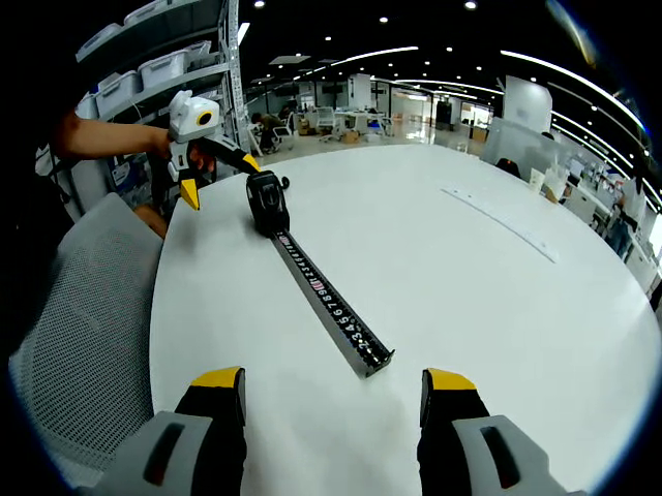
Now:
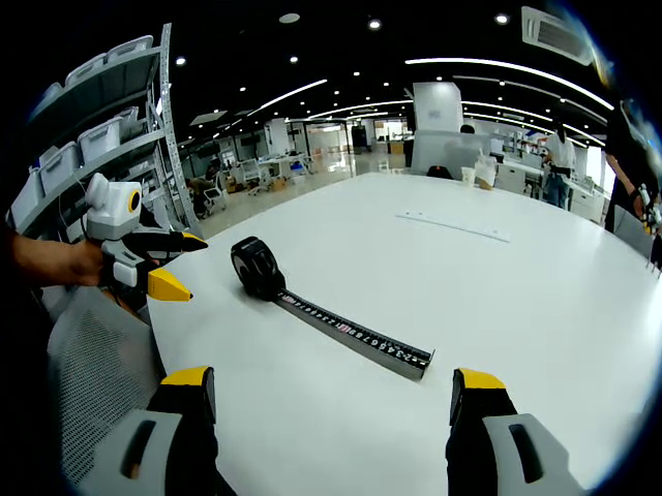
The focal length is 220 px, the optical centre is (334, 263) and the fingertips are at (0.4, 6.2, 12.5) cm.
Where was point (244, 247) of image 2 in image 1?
[255, 178]
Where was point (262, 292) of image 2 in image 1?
[260, 226]
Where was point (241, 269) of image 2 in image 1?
[250, 199]
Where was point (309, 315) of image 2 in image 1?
[293, 261]
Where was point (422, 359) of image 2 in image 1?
[376, 354]
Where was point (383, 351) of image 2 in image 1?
[340, 326]
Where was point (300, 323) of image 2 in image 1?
[282, 267]
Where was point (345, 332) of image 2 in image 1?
[316, 290]
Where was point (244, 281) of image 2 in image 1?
[252, 212]
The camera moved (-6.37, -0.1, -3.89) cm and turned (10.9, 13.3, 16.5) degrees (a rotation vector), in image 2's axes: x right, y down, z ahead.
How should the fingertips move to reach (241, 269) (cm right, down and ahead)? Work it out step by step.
Match in image 1: (250, 199)
Lens distortion: small
With the camera's turn undone = (250, 199) rotated by (-10.9, -13.3, -16.5) degrees = (178, 273)
Shift in x = 178 - 241 = -63 px
Pixels from centre = 178 - 334 = -156 px
Depth = (focal length * move right - pixels from centre * move ahead) / shift = (220 * (-6.37) - (-156) * (-3.89)) / (-63) = (-1401.4 - 606.84) / (-63) = -2008.24 / (-63) = 31.9 cm
Right of the camera ≈ -14.4 cm
Down from the camera ≈ 0.9 cm
From the fingertips = (right, down, depth) - fingertips = (-14.4, 0.9, 31.9) - (0.4, 6.2, 12.5) = (-14.8, -5.3, 19.4) cm
Between the fingers? no
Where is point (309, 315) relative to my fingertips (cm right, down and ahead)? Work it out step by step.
Match in image 1: (293, 261)
Lens distortion: small
With the camera's turn undone = (293, 261) rotated by (-10.9, -13.3, -16.5) degrees = (243, 325)
Shift in x = 243 - 309 = -66 px
Pixels from centre = 243 - 334 = -91 px
Depth = (focal length * move right - pixels from centre * move ahead) / shift = (220 * (-6.37) - (-91) * (-3.89)) / (-66) = (-1401.4 - 353.99) / (-66) = -1755.39 / (-66) = 26.6 cm
Right of the camera ≈ -3.0 cm
Down from the camera ≈ 6.5 cm
From the fingertips = (right, down, depth) - fingertips = (-3.0, 6.5, 26.6) - (0.4, 6.2, 12.5) = (-3.4, 0.3, 14.1) cm
Between the fingers? no
